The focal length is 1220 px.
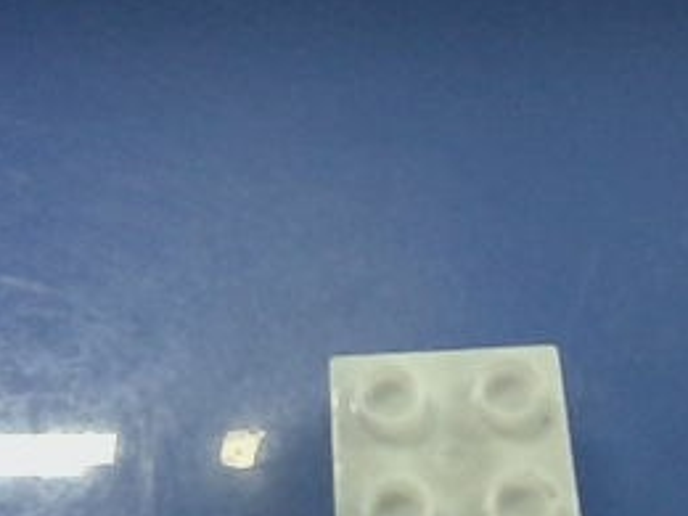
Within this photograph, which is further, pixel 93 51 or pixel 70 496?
pixel 93 51

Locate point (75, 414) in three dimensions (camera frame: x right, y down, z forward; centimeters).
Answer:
(-4.1, 2.4, 18.9)

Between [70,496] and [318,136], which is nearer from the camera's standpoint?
[70,496]

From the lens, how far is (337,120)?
0.215 metres

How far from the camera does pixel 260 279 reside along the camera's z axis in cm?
19.9

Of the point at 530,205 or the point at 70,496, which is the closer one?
the point at 70,496

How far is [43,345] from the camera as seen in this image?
0.195 metres

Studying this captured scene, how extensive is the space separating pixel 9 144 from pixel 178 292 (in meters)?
0.042

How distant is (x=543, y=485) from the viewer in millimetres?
157

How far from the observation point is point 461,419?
16.4 cm

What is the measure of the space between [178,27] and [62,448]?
8.2 centimetres

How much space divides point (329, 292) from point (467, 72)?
50mm

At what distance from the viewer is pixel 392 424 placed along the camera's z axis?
0.530ft

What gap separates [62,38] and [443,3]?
0.069 m

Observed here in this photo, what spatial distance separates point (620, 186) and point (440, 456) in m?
0.068

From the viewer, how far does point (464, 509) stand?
0.158 m

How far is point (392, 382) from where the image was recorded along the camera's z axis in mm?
167

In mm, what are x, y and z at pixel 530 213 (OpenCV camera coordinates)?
(31, -7, 204)

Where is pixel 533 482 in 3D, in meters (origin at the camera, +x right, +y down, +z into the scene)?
(0.025, 0.029, 0.158)

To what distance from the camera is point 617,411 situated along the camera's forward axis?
186mm

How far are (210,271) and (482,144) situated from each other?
5.2 centimetres
